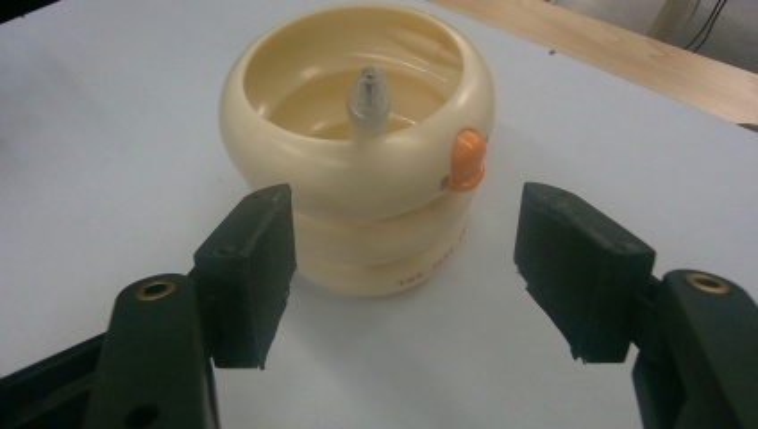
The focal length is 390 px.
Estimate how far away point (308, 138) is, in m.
0.12
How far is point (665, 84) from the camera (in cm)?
30.8
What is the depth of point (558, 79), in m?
0.28
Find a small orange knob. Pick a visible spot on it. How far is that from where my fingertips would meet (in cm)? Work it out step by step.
Where the fingertips would meet: pixel (409, 236), depth: about 11.2 cm
Small orange knob: pixel (469, 147), depth: about 12.4 cm
Ahead = object depth - fingertip depth = 12.4 - 11.2 = 1.2 cm
Right of the fingertips: about 2.0 cm
Down from the fingertips: about -2.8 cm
Straight-line distance = sqrt(ahead^2 + right^2 + down^2) = sqrt(1.2^2 + 2.0^2 + (-2.8)^2) = 3.6 cm
